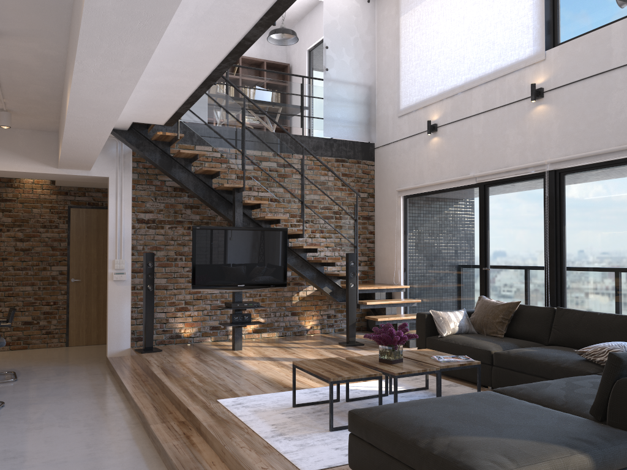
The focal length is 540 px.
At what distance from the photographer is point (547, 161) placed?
5571 mm

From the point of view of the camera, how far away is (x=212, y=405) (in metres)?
4.22

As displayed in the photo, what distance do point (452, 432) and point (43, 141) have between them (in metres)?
5.99

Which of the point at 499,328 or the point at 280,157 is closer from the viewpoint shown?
the point at 499,328

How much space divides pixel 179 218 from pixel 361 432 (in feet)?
16.6

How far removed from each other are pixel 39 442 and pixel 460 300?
490 centimetres

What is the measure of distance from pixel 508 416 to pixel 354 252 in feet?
15.4

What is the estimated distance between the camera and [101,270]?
27.5 ft

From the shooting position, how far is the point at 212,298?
7.37 metres

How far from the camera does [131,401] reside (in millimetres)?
4873

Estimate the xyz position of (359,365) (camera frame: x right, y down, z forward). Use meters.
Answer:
(0.34, 0.90, 4.00)

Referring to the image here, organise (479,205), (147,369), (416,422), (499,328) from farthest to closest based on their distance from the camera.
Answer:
(479,205)
(147,369)
(499,328)
(416,422)

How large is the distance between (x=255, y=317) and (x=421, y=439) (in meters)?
5.41

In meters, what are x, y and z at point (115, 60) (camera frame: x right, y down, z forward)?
(-1.07, -0.99, 2.94)

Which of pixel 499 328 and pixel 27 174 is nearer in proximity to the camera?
pixel 499 328

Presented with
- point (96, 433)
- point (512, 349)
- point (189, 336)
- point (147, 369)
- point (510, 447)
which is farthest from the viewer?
point (189, 336)

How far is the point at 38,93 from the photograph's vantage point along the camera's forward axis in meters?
5.02

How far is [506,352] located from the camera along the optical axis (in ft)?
15.0

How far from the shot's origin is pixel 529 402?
9.87 ft

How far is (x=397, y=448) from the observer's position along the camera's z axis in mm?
2464

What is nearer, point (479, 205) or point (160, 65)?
point (160, 65)

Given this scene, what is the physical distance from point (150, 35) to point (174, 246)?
4796 mm

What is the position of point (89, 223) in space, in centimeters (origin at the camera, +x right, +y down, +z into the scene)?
(-343, -30, 833)
